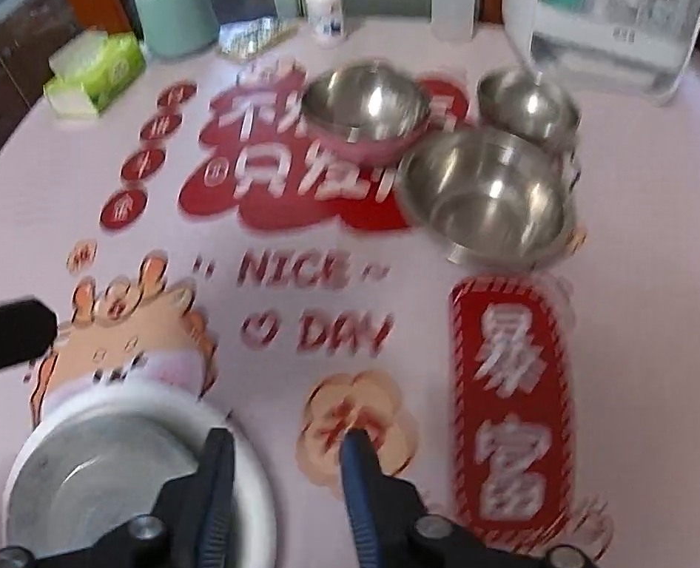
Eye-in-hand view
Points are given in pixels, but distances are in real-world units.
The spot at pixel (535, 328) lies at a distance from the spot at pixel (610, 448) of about 114 mm.
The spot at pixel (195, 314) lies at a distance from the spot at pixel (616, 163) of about 469 mm.
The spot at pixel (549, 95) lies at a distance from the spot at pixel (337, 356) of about 351 mm.
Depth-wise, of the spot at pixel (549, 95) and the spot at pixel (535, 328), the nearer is the spot at pixel (535, 328).
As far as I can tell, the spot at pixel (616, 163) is 437 mm from the camera.
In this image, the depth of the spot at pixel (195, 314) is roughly 359 mm.
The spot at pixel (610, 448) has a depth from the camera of 286 mm.
